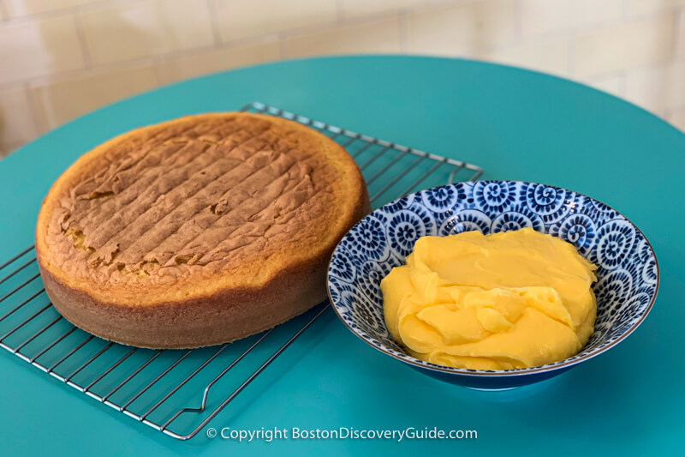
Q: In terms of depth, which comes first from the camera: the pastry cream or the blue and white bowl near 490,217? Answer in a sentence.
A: That's the pastry cream.
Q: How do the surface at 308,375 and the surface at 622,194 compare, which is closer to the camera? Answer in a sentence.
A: It's the surface at 308,375.
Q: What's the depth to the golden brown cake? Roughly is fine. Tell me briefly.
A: Looks like 730 millimeters.
